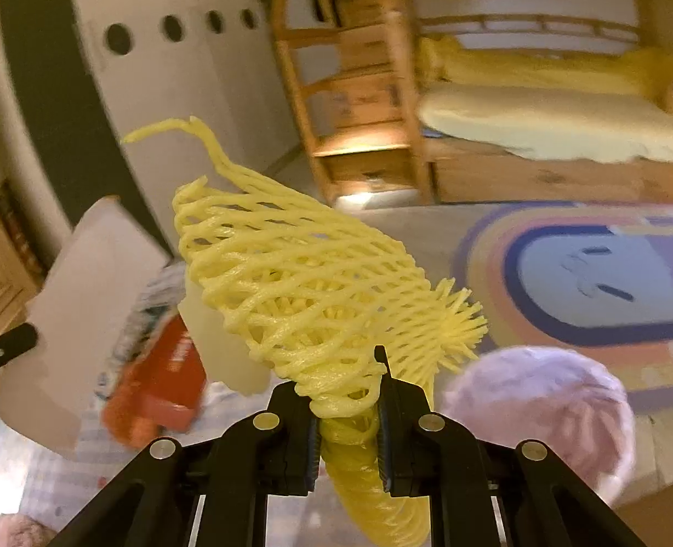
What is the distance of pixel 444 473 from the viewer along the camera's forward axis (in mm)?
57

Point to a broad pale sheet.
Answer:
[86, 318]

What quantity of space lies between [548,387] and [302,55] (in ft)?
9.212

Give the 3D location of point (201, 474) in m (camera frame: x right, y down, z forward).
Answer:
(-0.031, 0.046, 0.063)

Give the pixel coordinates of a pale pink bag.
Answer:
[535, 406]

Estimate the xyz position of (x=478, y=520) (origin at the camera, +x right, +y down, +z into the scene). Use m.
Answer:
(0.025, 0.044, 0.044)

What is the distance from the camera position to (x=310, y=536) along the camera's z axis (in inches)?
6.99

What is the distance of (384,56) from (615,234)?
148.3 cm

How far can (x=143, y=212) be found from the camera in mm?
1258

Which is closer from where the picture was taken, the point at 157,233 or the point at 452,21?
the point at 157,233

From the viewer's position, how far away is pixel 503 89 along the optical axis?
1401 millimetres

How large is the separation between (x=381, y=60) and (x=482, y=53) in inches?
30.89

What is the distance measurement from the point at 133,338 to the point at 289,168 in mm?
2070

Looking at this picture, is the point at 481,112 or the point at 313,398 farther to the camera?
the point at 481,112

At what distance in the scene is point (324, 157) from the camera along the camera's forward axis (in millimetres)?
1445

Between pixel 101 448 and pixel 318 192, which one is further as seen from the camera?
pixel 318 192

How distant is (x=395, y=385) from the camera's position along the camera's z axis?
90 millimetres

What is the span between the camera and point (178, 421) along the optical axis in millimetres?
271

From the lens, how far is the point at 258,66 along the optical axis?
1.916 metres
